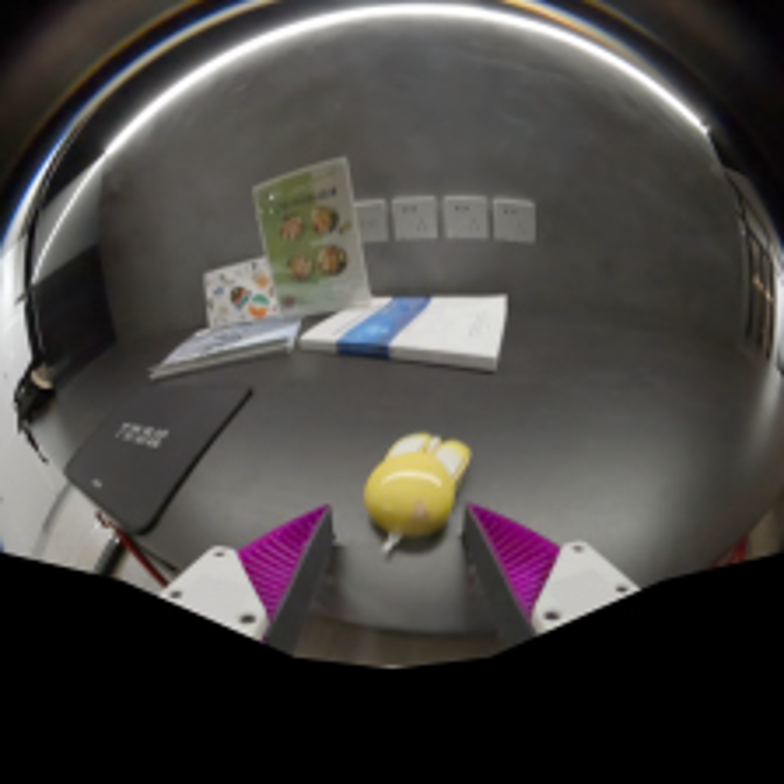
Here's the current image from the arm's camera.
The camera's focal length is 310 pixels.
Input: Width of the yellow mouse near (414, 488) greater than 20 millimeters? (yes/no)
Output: yes
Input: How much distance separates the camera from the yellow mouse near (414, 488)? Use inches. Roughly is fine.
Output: 7
